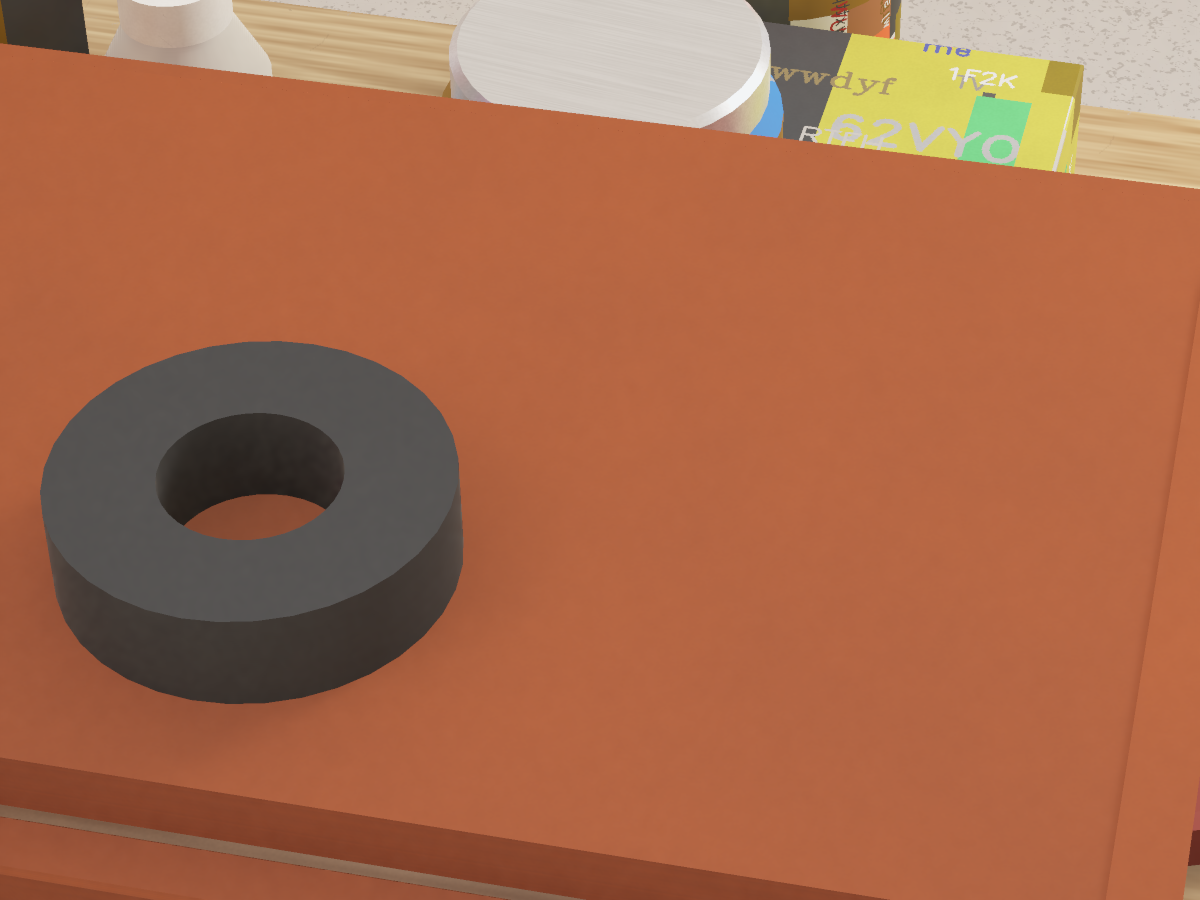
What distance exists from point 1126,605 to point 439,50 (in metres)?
0.52

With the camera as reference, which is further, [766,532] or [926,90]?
[926,90]

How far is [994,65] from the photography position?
935 mm

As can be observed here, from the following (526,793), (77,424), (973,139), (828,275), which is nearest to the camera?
(526,793)

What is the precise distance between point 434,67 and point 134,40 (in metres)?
0.17

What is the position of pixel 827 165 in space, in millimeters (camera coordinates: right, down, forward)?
(45, -56, 681)

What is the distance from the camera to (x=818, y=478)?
2.011ft

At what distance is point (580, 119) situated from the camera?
0.69 meters

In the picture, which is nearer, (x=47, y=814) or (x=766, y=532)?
(x=766, y=532)

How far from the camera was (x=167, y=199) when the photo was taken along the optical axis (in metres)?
0.68

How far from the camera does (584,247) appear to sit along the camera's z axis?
663 millimetres

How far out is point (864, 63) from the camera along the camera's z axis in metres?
0.94

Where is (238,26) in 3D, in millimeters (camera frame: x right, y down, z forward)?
(-96, -112, 924)

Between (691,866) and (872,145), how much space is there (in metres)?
0.40

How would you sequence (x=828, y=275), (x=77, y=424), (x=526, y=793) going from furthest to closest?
(x=828, y=275), (x=77, y=424), (x=526, y=793)

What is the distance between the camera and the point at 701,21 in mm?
831

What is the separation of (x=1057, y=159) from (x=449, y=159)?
0.871 feet

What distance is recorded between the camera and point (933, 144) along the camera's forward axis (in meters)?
0.91

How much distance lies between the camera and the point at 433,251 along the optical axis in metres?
0.66

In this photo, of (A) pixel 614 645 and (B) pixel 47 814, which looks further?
(B) pixel 47 814

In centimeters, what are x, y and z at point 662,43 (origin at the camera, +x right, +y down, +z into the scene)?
(1.5, -9.6, 82.4)

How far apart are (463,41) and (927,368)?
8.97 inches

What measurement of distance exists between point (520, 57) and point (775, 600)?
264 millimetres
